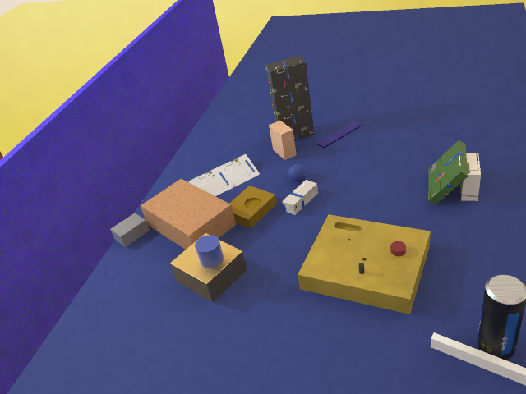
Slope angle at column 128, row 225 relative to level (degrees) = 1
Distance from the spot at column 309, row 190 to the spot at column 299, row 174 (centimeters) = 6.3
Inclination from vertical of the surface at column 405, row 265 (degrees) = 90
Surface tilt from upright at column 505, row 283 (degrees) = 90
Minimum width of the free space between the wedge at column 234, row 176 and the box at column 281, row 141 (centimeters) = 7.4
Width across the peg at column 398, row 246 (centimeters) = 2.6
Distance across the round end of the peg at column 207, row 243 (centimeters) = 4.4
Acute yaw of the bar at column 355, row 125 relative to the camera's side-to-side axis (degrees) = 38
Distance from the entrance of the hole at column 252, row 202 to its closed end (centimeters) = 0.6
